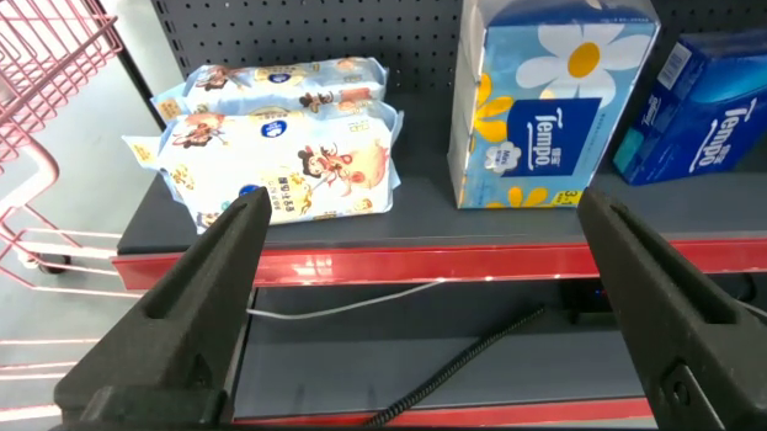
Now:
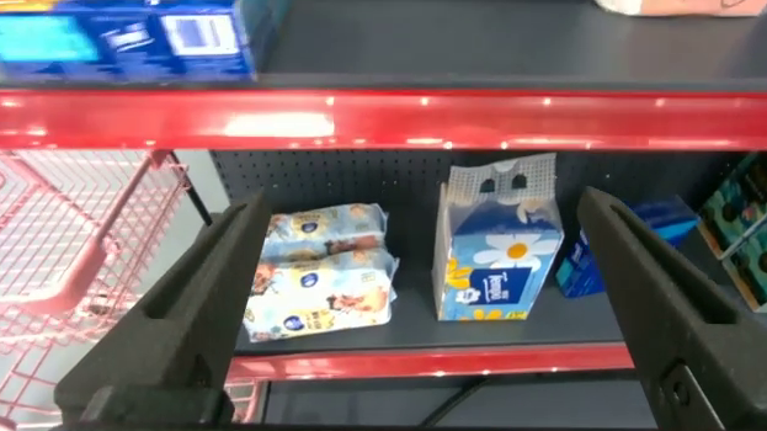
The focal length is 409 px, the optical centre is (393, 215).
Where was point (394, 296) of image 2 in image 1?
[397, 179]
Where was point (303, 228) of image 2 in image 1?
[271, 78]
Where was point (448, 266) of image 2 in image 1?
[478, 94]
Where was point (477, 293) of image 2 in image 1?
[516, 153]
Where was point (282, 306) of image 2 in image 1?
[235, 165]
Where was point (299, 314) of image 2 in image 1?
[261, 182]
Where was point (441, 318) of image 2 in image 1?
[462, 203]
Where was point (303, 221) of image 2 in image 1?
[271, 71]
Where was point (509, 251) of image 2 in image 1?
[570, 62]
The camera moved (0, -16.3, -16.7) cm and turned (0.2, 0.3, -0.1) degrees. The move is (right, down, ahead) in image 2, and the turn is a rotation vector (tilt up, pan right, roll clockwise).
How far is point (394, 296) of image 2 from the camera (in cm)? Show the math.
Match in image 1: (397, 179)
Lens distortion: small
With the camera's turn undone = (397, 179) rotated by (-0.2, -0.3, 0.1) degrees = (395, 180)
Disparity in y = 180 - 296 = -116 px
Pixels from centre = 180 - 215 = -35 px
Depth = (focal length * move down - pixels from centre * move ahead) / disparity = (409 * (-16.3) - (-35) * (-16.7)) / (-116) = (-6666.7 - 584.5) / (-116) = -7251.2 / (-116) = 62.5 cm
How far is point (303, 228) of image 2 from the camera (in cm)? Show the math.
Match in image 1: (271, 78)
Lens distortion: small
With the camera's turn undone = (271, 78) rotated by (-0.2, -0.3, 0.1) degrees = (269, 79)
Disparity in y = 79 - 228 = -149 px
Pixels from centre = 79 - 215 = -136 px
Depth = (focal length * move down - pixels from centre * move ahead) / disparity = (409 * (-16.3) - (-136) * (-16.7)) / (-149) = (-6666.7 - 2271.2) / (-149) = -8937.9 / (-149) = 60.0 cm
